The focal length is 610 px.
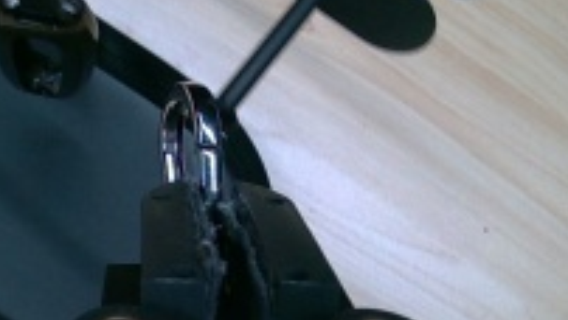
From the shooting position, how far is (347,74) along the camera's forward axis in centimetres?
35.4

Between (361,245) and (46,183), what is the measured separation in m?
0.17

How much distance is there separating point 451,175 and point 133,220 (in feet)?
0.57

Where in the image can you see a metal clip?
(195,144)

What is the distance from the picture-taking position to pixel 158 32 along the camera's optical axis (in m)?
0.33

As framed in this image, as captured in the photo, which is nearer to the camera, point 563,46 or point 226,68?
point 226,68

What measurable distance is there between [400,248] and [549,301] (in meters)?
0.09

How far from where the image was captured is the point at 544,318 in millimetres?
351

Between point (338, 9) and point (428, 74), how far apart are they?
230mm

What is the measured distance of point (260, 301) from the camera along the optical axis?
0.267 ft

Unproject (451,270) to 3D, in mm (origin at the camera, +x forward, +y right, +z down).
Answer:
(343, 87, 60)

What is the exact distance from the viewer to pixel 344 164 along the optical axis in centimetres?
34.1

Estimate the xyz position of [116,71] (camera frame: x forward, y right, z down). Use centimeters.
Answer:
(31.4, -8.7, -4.7)

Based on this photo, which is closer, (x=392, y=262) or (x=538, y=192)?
(x=392, y=262)

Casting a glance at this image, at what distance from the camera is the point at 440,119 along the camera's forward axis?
36.2 centimetres

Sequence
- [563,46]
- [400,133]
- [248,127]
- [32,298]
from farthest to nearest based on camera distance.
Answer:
[563,46], [400,133], [248,127], [32,298]

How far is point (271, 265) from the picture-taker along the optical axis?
8.2cm

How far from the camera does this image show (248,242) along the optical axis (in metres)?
0.09
